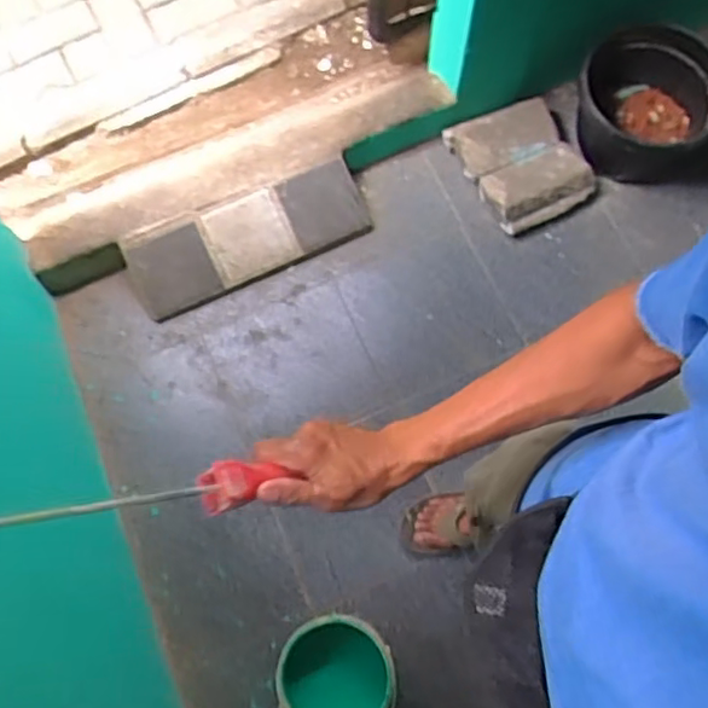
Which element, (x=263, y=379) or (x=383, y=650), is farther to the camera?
(x=263, y=379)

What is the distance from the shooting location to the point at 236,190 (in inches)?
59.58

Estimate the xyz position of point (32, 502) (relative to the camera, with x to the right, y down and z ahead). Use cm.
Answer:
(-50.9, 23.4, 113.1)

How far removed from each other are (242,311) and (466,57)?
69.9 centimetres

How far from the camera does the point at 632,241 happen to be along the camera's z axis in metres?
1.580

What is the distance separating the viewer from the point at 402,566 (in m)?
1.369

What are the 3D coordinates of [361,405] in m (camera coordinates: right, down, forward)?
(0.016, 0.105, 1.467)

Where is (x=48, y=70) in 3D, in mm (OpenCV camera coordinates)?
(-712, -661, 1688)

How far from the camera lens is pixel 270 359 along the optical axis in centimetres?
149.7

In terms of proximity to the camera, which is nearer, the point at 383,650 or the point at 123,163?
the point at 383,650

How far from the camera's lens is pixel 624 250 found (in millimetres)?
1575

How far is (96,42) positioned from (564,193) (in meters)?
1.139

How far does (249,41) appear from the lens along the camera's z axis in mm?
1705

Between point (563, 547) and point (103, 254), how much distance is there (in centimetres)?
126.6

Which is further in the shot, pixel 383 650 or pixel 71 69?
pixel 71 69

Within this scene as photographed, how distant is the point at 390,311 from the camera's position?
5.066 feet

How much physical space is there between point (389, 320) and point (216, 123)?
2.044 feet

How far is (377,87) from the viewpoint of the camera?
5.528 ft

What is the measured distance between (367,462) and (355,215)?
106.8 centimetres

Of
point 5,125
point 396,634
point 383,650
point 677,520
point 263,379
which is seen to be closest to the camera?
point 677,520

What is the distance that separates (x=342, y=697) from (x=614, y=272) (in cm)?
102.3

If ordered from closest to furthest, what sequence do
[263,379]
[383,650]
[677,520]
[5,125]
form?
[677,520] < [383,650] < [263,379] < [5,125]

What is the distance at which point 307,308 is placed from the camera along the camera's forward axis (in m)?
1.533
